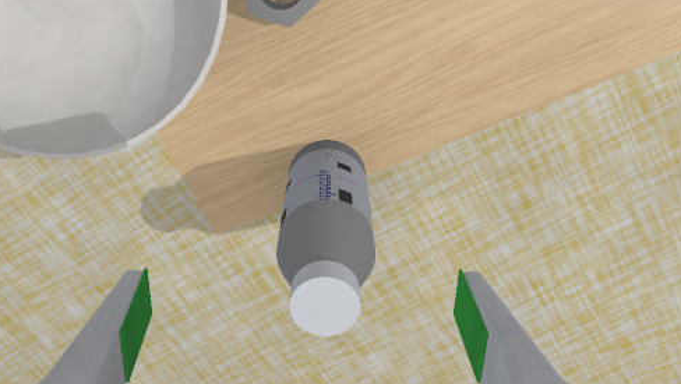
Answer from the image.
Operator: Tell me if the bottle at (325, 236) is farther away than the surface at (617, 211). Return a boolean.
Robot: False
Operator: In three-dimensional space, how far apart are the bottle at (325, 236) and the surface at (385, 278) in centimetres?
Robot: Around 14.9 centimetres.
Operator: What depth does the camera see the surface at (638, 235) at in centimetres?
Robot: Maybe 41.4 centimetres.
